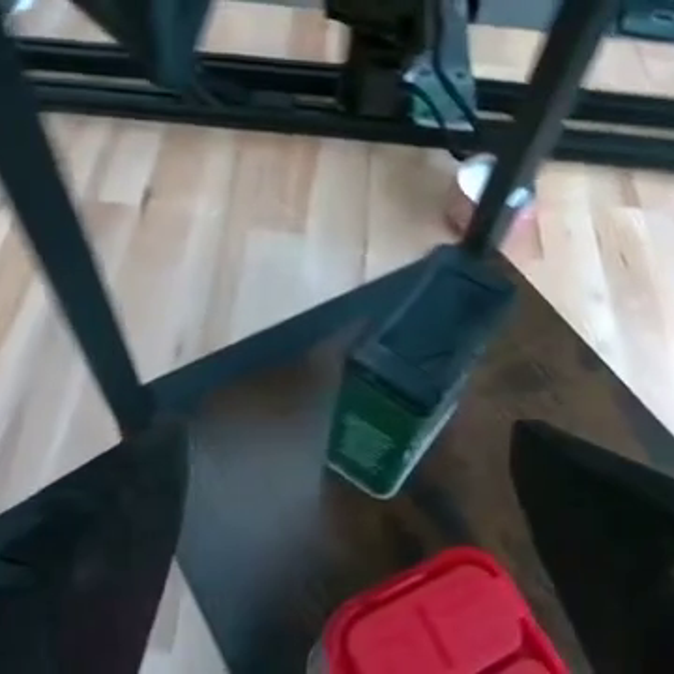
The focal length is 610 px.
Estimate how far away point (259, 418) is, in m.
0.252
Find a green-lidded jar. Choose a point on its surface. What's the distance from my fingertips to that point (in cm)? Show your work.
Where the fingertips would meet: at (356, 444), depth: about 10.9 cm
Green-lidded jar: at (407, 367), depth: about 17.2 cm
Ahead = object depth - fingertip depth = 17.2 - 10.9 = 6.3 cm
Right of the fingertips: about 2.1 cm
Down from the fingertips: about -1.1 cm
Straight-line distance = sqrt(ahead^2 + right^2 + down^2) = sqrt(6.3^2 + 2.1^2 + (-1.1)^2) = 6.7 cm
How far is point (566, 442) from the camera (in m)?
0.093
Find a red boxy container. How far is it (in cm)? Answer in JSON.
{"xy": [444, 620], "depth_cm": 13.7}
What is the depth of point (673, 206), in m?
0.484
